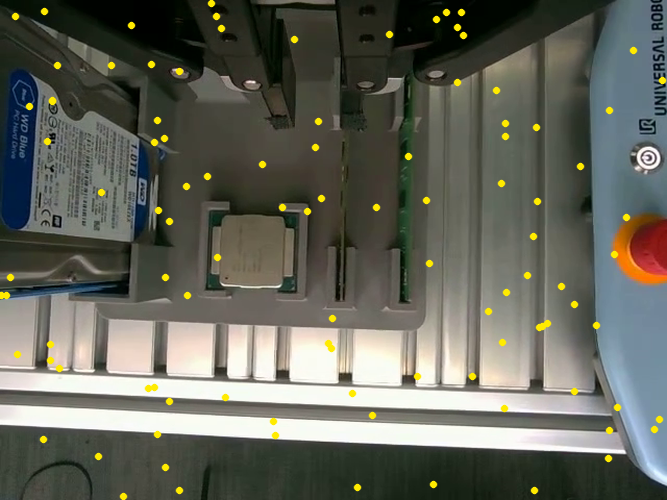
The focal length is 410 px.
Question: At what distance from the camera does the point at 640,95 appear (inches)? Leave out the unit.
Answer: 8.8

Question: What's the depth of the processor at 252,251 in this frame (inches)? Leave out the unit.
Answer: 9.6

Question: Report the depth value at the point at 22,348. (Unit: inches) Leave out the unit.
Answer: 10.6

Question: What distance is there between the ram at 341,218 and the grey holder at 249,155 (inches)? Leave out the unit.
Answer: 2.8

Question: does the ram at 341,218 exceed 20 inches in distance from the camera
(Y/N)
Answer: N

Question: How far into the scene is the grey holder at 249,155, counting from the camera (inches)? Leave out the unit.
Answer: 10.2

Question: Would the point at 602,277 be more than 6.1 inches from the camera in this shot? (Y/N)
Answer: Y

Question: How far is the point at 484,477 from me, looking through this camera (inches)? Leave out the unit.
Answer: 42.4

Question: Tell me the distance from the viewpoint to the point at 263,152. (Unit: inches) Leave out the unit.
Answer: 10.2

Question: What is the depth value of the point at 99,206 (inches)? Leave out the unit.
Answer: 7.7

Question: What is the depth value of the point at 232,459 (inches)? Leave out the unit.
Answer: 44.0

